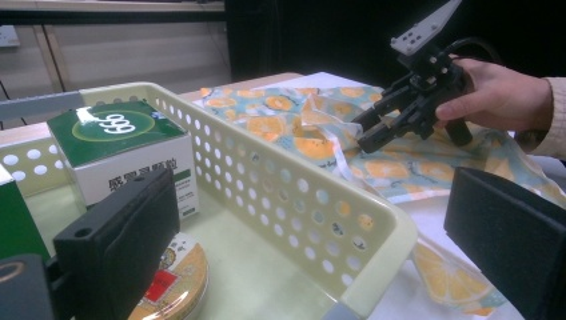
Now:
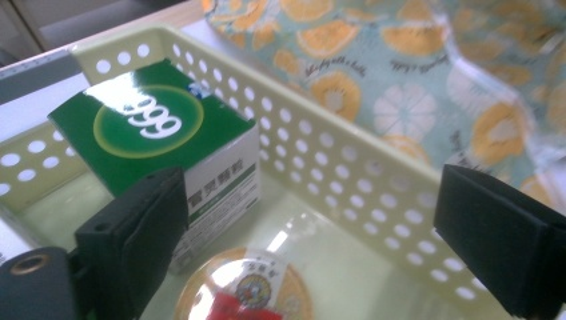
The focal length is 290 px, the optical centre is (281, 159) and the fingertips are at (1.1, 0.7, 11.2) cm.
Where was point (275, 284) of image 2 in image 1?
[180, 256]
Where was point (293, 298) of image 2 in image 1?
[191, 266]
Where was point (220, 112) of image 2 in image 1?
[167, 126]
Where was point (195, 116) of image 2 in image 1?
[147, 126]
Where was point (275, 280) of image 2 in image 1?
[181, 253]
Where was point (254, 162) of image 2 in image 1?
[188, 167]
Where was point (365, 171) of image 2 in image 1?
[265, 171]
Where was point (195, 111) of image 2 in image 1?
[148, 123]
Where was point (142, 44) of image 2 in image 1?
[133, 95]
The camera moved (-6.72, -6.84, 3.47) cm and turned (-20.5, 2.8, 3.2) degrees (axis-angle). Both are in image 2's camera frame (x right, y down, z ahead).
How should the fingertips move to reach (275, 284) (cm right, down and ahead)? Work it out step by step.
In image 1: (180, 256)
Lens distortion: small
With the camera's turn undone = (180, 256) rotated by (20.5, -2.8, -3.2) degrees = (172, 155)
Parallax in y = 155 - 284 = -129 px
Pixels from centre = 155 - 159 = -4 px
Depth = (focal length * move down - pixels from centre * move ahead) / parallax = (290 * (-6.84) - (-4) * 3.47) / (-129) = (-1983.6 - (-13.88)) / (-129) = -1969.72 / (-129) = 15.3 cm
Right of the camera = (x - centre x) * depth / focal length = (275 - 281) * 15.3 / 290 = -0.3 cm
Down from the camera = (y - centre y) * depth / focal length = (284 - 159) * 15.3 / 290 = 6.6 cm
Offset = (right, down, depth) - fingertips = (-0.3, 6.6, 15.3) - (1.1, 0.7, 11.2) = (-1.4, 5.9, 4.1) cm
If I closed now, would that point be between the fingertips? no
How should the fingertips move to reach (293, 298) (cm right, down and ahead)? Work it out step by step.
In image 1: (191, 266)
Lens distortion: small
With the camera's turn undone = (191, 266) rotated by (20.5, -2.8, -3.2) degrees = (185, 163)
Parallax in y = 163 - 298 = -135 px
Pixels from centre = 163 - 159 = 4 px
Depth = (focal length * move down - pixels from centre * move ahead) / parallax = (290 * (-6.84) - 4 * 3.47) / (-135) = (-1983.6 - 13.88) / (-135) = -1997.48 / (-135) = 14.8 cm
Right of the camera = (x - centre x) * depth / focal length = (293 - 281) * 14.8 / 290 = 0.6 cm
Down from the camera = (y - centre y) * depth / focal length = (298 - 159) * 14.8 / 290 = 7.1 cm
Offset = (right, down, depth) - fingertips = (0.6, 7.1, 14.8) - (1.1, 0.7, 11.2) = (-0.5, 6.4, 3.6) cm
If I closed now, would that point be between the fingertips? no
